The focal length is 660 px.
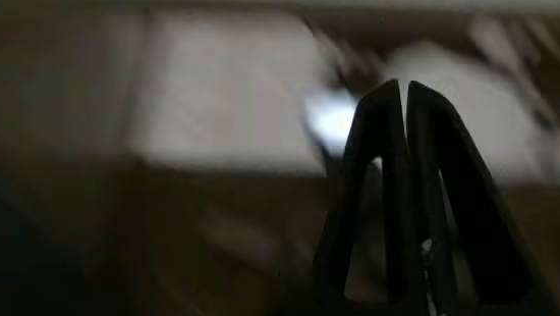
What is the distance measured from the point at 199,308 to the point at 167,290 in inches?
2.69

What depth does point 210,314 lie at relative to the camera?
3.850ft

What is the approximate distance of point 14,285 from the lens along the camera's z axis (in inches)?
26.72

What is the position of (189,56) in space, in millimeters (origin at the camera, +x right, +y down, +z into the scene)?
(-192, -222, 1451)

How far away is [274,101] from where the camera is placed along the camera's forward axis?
1.374 metres

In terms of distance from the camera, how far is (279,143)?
132.6cm

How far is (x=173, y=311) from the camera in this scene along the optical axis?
1182 mm

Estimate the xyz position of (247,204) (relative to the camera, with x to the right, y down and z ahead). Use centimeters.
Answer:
(-5.7, 8.6, 126.5)

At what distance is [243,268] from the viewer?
1.207 meters

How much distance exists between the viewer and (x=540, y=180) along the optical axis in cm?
124.9

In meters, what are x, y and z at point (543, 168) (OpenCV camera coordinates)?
(0.524, 0.021, 1.262)

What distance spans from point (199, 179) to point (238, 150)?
0.318 feet

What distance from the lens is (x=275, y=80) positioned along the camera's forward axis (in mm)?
1399

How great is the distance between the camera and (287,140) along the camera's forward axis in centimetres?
132.7
